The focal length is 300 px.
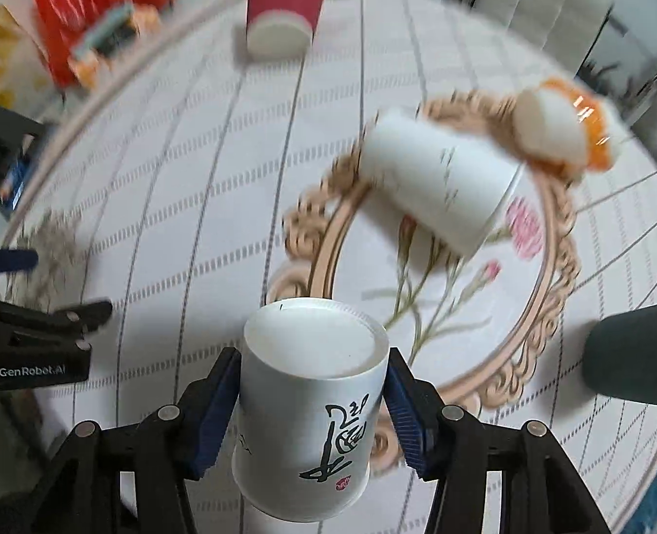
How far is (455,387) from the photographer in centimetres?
19.6

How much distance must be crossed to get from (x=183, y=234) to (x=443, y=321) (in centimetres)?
21.9

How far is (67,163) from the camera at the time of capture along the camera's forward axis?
26.7 cm

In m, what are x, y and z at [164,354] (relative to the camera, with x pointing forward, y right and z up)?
(0.206, -0.129, -0.069)

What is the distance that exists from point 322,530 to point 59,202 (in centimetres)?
44.3

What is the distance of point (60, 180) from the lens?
261 mm

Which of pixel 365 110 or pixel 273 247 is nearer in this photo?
pixel 273 247

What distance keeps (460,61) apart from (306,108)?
213 mm

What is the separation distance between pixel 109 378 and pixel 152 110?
0.971ft

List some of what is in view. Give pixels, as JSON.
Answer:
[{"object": "orange-trimmed cup", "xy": [561, 131]}, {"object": "red cup", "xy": [283, 9]}]

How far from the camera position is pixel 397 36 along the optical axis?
0.296m

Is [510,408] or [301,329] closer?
[301,329]

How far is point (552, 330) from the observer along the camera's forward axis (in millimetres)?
203

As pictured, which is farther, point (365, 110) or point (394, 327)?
point (365, 110)

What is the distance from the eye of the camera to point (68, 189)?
10.05 inches

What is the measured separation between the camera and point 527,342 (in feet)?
0.661

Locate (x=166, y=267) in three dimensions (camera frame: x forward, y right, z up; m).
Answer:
(0.225, -0.134, 0.000)

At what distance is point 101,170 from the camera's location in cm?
25.8
